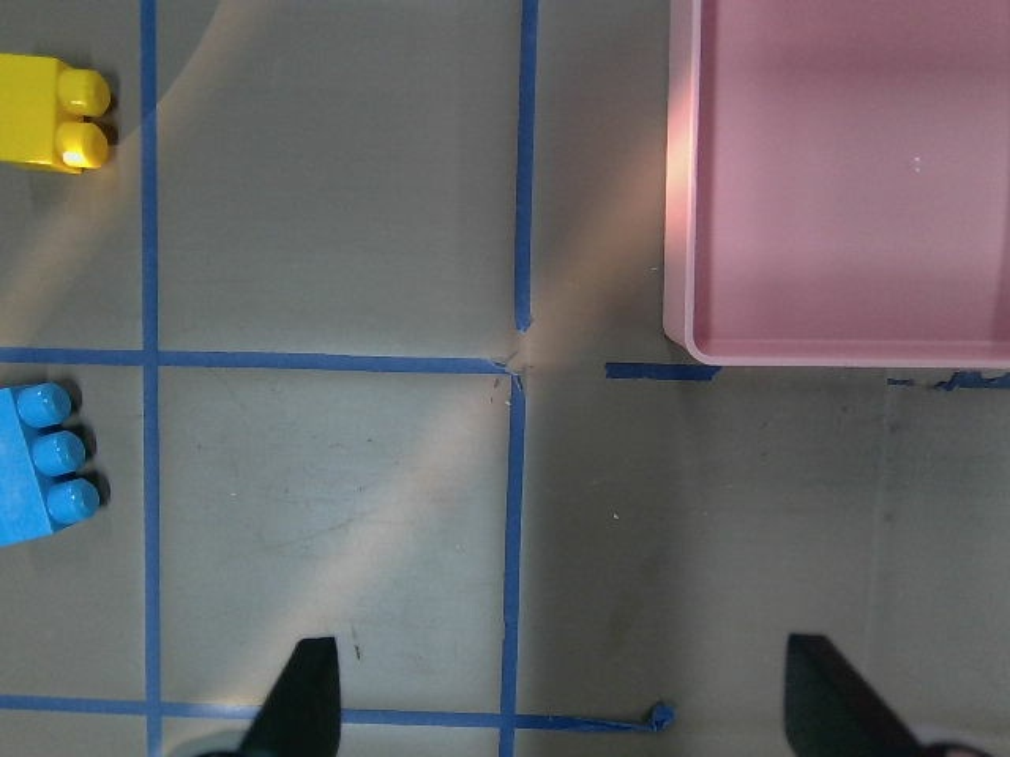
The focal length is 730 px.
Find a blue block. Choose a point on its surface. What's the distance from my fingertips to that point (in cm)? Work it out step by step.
Where the fingertips would meet: at (565, 643), depth: about 16.0 cm
Blue block: at (43, 500), depth: about 45.3 cm
Ahead = object depth - fingertip depth = 45.3 - 16.0 = 29.3 cm
Right of the fingertips: about -30.1 cm
Down from the fingertips: about 1.7 cm
Distance = sqrt(ahead^2 + right^2 + down^2) = sqrt(29.3^2 + (-30.1)^2 + 1.7^2) = 42.0 cm
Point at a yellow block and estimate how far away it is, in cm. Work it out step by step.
Pixel: (48, 95)
Edges: (52, 169), (55, 58)
Apparent span = sqrt((55 - 52)^2 + (169 - 58)^2) = 111 px
Actual span: about 6.4 cm
Depth = focal length * actual span / apparent span = 730 * 6.4 / 111 = 42.1 cm
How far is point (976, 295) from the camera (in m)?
0.462
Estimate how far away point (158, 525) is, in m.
0.485
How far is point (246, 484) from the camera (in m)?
0.482
